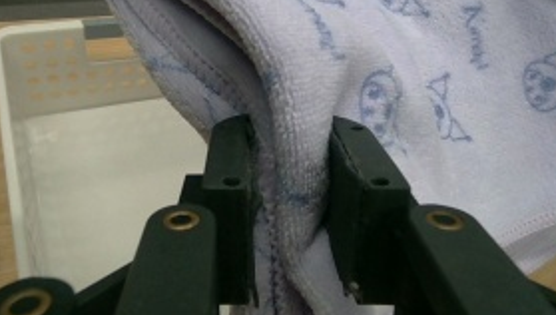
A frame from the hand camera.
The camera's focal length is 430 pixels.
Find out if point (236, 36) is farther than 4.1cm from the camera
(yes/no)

yes

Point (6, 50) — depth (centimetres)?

29.1cm

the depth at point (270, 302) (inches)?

3.8in

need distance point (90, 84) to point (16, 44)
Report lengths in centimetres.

6.7cm

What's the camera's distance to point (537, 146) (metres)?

0.178m

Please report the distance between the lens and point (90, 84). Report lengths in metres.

0.351m

